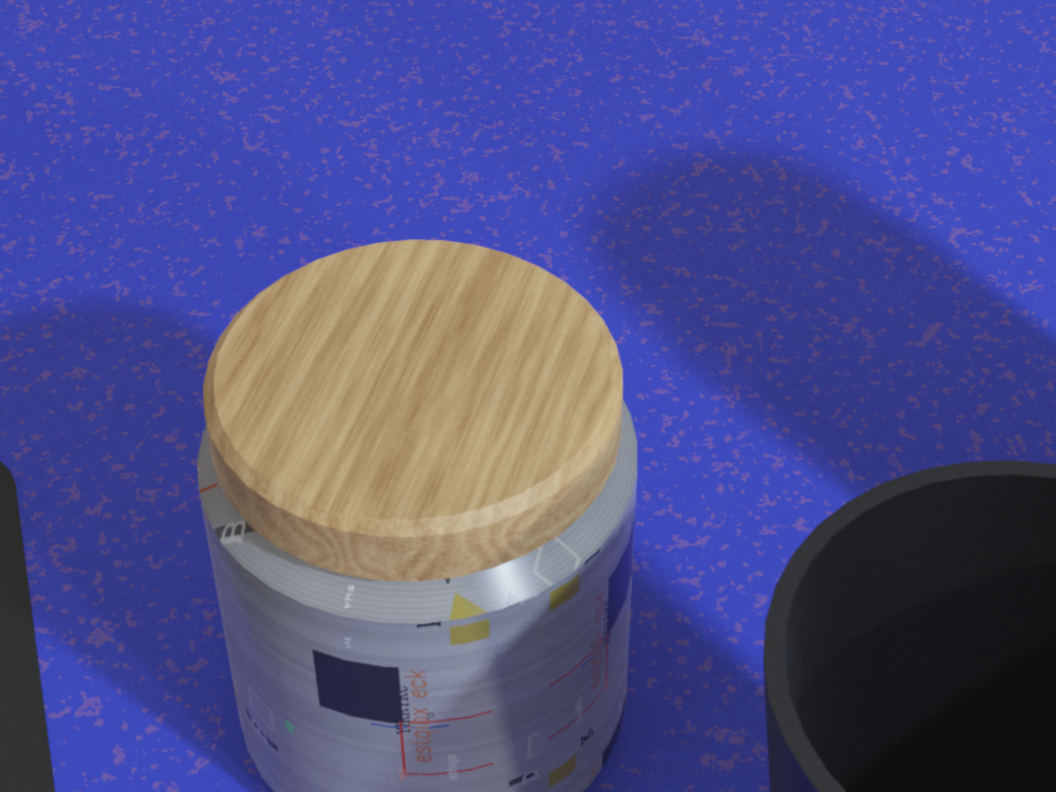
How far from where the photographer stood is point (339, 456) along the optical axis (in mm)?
333

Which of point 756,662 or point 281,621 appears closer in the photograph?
point 281,621

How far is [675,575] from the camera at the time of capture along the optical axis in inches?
17.28

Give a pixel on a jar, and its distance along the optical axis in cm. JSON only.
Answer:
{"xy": [421, 524], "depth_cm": 32.3}

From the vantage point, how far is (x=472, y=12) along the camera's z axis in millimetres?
587

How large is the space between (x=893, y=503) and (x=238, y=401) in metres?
0.110

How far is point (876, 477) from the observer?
0.459 meters

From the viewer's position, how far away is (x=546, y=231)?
51.9 centimetres

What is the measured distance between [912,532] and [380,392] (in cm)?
9.1

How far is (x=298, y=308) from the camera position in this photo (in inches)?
14.10

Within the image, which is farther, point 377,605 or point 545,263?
point 545,263

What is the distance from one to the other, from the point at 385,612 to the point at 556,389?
47mm

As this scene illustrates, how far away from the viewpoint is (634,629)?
1.406ft

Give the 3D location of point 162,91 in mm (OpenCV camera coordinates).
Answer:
(-101, -84, 561)

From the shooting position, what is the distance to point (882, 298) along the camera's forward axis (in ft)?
1.641

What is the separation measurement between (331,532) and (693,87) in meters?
0.270

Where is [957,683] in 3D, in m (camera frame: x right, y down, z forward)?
(0.072, 0.048, 0.341)

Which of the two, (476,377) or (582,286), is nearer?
(476,377)
